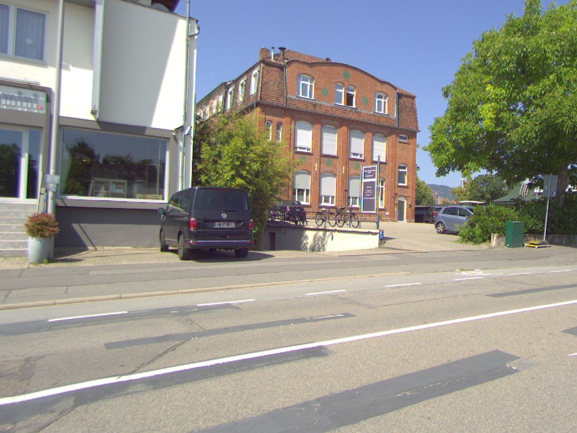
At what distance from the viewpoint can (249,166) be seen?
657 inches

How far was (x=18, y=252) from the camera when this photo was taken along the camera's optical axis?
11.5 m

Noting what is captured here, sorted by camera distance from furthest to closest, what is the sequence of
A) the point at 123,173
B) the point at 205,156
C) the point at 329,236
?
the point at 123,173 → the point at 329,236 → the point at 205,156

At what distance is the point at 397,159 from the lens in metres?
40.6

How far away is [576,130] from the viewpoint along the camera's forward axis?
15389 mm

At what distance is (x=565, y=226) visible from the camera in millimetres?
19338

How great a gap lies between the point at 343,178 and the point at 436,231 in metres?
15.1

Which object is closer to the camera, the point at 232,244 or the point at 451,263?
the point at 232,244

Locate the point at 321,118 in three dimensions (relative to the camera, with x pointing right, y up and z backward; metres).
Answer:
(2.95, 8.17, -36.83)

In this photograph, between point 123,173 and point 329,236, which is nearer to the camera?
point 329,236

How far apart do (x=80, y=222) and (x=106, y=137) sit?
3.65 metres

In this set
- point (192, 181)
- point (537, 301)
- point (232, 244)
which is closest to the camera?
point (537, 301)

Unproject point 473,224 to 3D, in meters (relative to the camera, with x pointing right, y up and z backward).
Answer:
(8.10, -0.35, -17.94)

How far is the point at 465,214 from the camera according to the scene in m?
18.4

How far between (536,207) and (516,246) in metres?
3.56

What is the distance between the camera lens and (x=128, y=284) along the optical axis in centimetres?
917

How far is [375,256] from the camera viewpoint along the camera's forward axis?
14030 mm

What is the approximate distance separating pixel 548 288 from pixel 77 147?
2048 centimetres

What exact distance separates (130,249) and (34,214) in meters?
4.77

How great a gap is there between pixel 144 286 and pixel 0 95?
896 centimetres

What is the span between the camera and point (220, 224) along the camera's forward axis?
11.7 metres

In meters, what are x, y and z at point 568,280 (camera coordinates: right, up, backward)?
(6.80, -1.50, -9.79)
